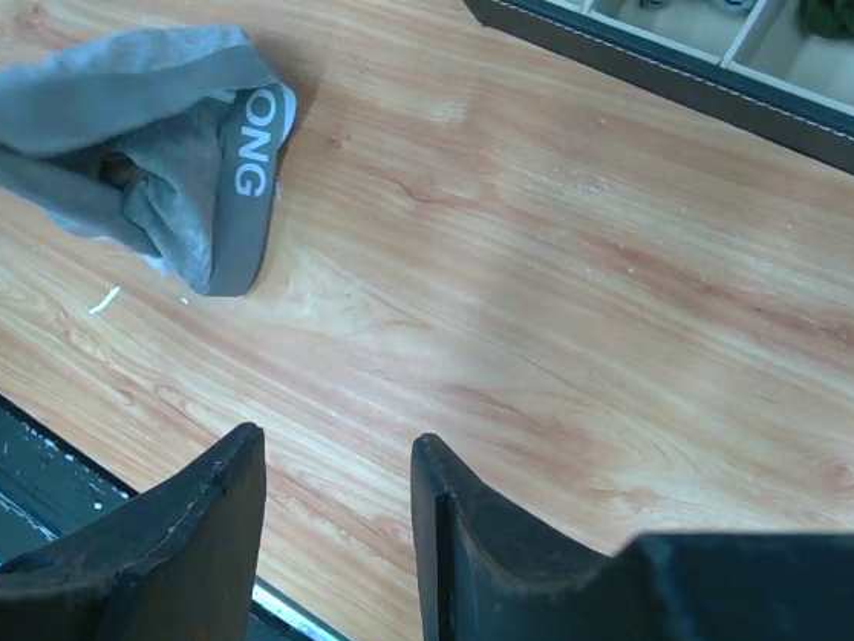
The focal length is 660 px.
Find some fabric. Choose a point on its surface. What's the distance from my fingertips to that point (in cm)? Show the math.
Where the fingertips would meet: at (335, 443), depth ≈ 14.9 cm
Fabric: at (104, 141), depth ≈ 32.5 cm
Ahead = object depth − fingertip depth = 32.5 − 14.9 = 17.6 cm
Right of the fingertips ≈ -12.2 cm
Down from the fingertips ≈ -12.8 cm
Total distance = √(ahead² + right² + down²) = √(17.6² + (-12.2)² + (-12.8)²) = 24.9 cm
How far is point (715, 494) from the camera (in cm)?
29.5
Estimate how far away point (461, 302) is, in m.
0.343
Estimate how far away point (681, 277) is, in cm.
29.6
